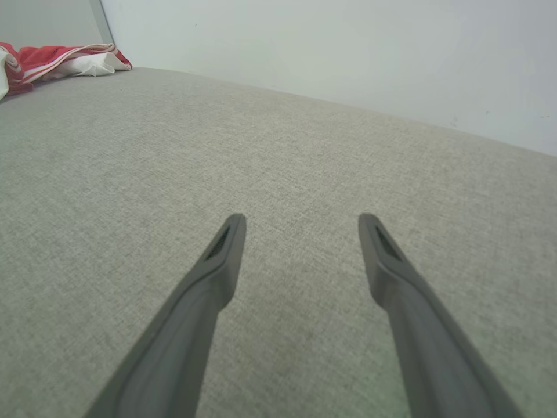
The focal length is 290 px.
> Compute the depth of the pale wall seen at (x=393, y=58) in camera coordinates. (in centimetres) Answer in a sentence.
The pale wall seen at (x=393, y=58) sits 43.3 centimetres from the camera.
> Which has the larger depth value, the spot at pixel (x=470, y=47) or the spot at pixel (x=255, y=134)? Answer in a sentence.
Of the spot at pixel (x=470, y=47) and the spot at pixel (x=255, y=134), the more remote from the camera is the spot at pixel (x=470, y=47).
> Could you estimate how far the spot at pixel (x=29, y=233) is from the camera (centimetres)? Answer in a sentence.
Along the camera's viewing axis, the spot at pixel (x=29, y=233) is 15.6 centimetres out.
> camera to the spot at pixel (x=104, y=105) longer than camera to the spot at pixel (x=64, y=361)?
yes
> distance from camera to the spot at pixel (x=343, y=367) (centimetres)? Answer in a sentence.
From the lens, the spot at pixel (x=343, y=367) is about 9.4 centimetres away.
> Along the viewing direction, how far away is the spot at pixel (x=527, y=152) (centimetres)? Tell me briefly.
The spot at pixel (x=527, y=152) sits 22.8 centimetres from the camera.
> Give the 3D distance separating the spot at pixel (x=255, y=134) and the pale wall seen at (x=393, y=58). (in centimetres) Answer in a sentence.
The direct distance between the spot at pixel (x=255, y=134) and the pale wall seen at (x=393, y=58) works out to 33.3 centimetres.
> Measure the straight-line distance from the spot at pixel (x=64, y=361) to the spot at pixel (x=470, y=47). (in centimetres) Answer in a sentence.
The direct distance between the spot at pixel (x=64, y=361) and the spot at pixel (x=470, y=47) works out to 51.5 centimetres.
